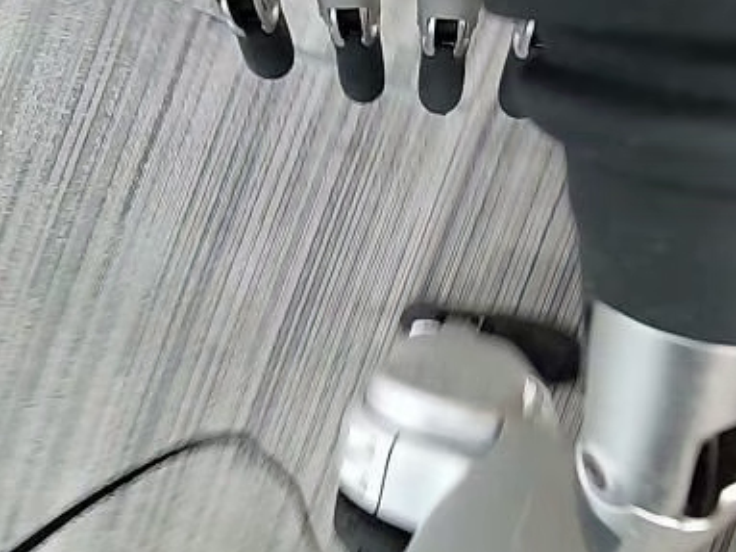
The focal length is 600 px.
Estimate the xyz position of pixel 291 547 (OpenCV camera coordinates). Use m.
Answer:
(-0.074, 0.266, 0.621)

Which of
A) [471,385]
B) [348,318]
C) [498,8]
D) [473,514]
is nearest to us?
[498,8]

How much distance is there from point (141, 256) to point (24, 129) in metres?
0.200

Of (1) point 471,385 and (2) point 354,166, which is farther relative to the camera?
(2) point 354,166

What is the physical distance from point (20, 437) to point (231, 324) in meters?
0.259

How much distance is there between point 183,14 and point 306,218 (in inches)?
10.40

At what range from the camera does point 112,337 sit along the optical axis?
0.661 metres

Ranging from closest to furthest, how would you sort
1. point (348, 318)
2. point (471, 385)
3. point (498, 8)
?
point (498, 8) < point (471, 385) < point (348, 318)

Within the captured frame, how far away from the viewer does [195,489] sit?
64.1 centimetres

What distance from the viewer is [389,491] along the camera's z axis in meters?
0.287

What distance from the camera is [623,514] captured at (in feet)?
0.246

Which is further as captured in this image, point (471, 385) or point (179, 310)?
point (179, 310)

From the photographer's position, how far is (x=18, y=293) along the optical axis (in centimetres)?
68.1

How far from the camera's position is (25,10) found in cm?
68.8

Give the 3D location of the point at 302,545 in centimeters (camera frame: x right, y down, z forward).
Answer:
(-6.3, 26.4, 61.9)

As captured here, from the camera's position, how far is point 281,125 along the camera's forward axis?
635 millimetres

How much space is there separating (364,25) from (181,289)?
1.727 ft

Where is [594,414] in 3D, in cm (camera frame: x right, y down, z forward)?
(2.7, 1.7, 7.3)

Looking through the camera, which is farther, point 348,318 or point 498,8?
point 348,318

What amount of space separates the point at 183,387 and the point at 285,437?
119mm

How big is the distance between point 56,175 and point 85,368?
8.30 inches

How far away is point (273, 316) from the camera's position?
632 mm

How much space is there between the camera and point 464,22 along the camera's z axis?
0.508 ft
